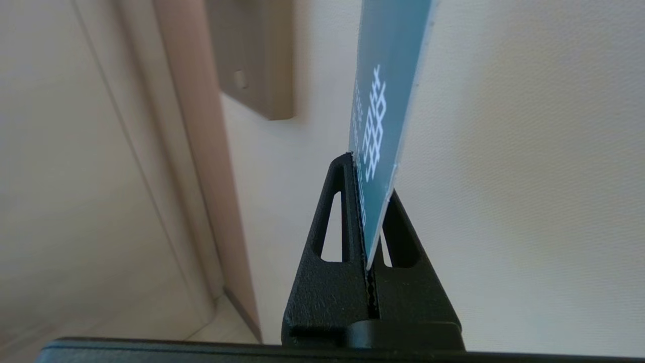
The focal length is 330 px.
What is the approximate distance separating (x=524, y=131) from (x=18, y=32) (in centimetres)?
56.3

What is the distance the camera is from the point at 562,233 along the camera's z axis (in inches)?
5.06

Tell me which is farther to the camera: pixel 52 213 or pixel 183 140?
pixel 183 140

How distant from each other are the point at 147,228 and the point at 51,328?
0.808 ft

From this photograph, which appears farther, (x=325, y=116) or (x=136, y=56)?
(x=136, y=56)

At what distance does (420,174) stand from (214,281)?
2.900ft

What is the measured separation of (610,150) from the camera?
106 mm

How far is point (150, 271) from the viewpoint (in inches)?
28.07

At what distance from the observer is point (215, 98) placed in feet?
1.545

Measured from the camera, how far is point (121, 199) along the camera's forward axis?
1.946 ft

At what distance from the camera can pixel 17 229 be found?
1.635 feet

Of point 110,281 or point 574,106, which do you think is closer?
point 574,106

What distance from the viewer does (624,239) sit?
0.114m

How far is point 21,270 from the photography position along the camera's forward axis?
1.736ft

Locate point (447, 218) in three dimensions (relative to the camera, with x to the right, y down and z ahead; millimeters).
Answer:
(64, 19, 168)

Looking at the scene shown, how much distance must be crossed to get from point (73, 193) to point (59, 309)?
244 mm

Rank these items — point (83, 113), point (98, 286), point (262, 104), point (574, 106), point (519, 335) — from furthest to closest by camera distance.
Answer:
point (98, 286)
point (83, 113)
point (262, 104)
point (519, 335)
point (574, 106)

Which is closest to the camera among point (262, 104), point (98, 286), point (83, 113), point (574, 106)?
point (574, 106)

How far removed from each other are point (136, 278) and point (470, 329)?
712 millimetres

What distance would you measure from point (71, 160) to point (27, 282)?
0.229 meters

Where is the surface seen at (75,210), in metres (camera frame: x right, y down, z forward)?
(-0.420, 0.047, 0.545)

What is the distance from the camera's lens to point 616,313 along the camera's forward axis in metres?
0.127

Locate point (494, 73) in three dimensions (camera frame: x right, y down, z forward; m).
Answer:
(0.064, -0.041, 0.121)
